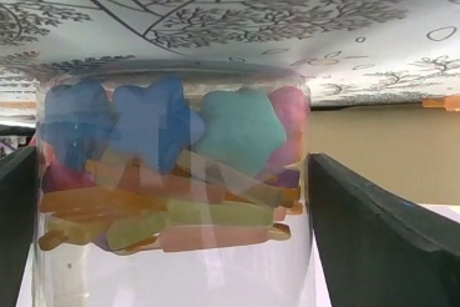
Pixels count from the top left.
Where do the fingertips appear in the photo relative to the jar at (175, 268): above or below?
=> above
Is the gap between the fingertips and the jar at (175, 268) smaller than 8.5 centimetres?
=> yes
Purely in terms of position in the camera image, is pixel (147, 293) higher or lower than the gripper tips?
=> lower
